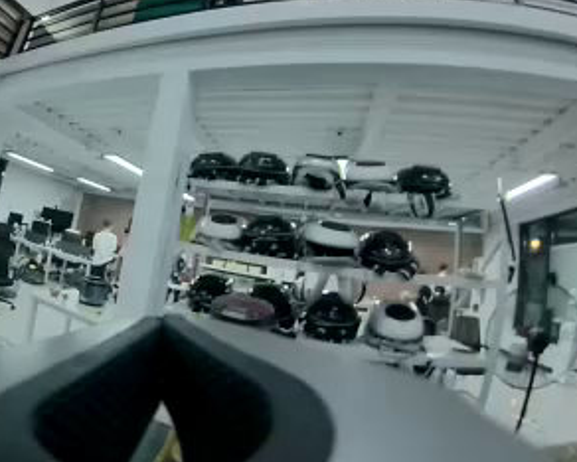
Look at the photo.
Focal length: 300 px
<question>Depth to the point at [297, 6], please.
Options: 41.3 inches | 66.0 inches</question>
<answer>66.0 inches</answer>
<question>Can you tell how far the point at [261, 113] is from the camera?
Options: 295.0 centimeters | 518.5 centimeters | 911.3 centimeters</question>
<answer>295.0 centimeters</answer>
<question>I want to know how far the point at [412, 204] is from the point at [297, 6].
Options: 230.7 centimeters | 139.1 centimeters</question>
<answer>139.1 centimeters</answer>
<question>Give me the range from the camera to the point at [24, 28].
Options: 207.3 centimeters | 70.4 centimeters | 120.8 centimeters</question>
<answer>207.3 centimeters</answer>
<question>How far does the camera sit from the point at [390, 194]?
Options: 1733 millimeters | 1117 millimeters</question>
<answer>1733 millimeters</answer>
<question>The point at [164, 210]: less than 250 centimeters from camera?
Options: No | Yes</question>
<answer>Yes</answer>
